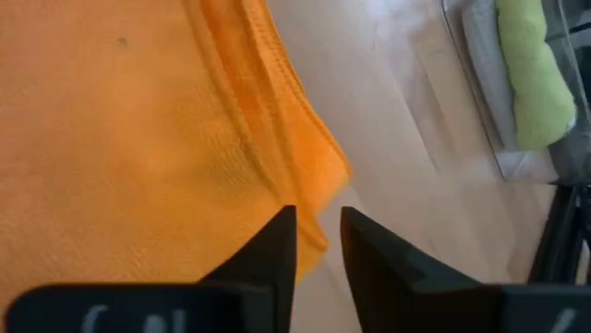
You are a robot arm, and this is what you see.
1. In the wrist view, how should the gripper be shifted to sit in line with the lime green microfiber towel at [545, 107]?
9.4 in right; 0.2 in up.
2. In the wrist view, how should the gripper be shifted to sit in line with the orange cloth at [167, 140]?
2.6 in left; 0.8 in up.
3. Along the line the hand is pointing, how far ahead of the fingertips does the orange cloth lie?
Approximately 1.2 in.
